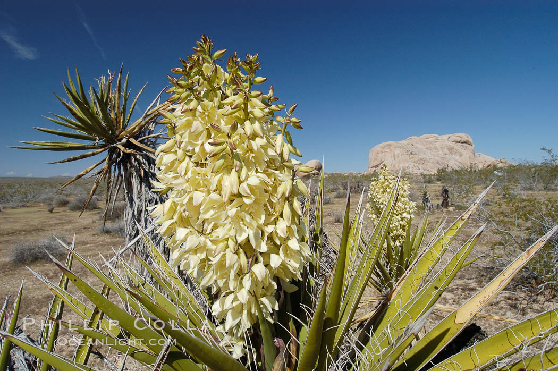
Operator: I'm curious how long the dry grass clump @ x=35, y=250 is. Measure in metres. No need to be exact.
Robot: 0.7 m
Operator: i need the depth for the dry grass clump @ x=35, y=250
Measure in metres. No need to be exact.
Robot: 4.3 m
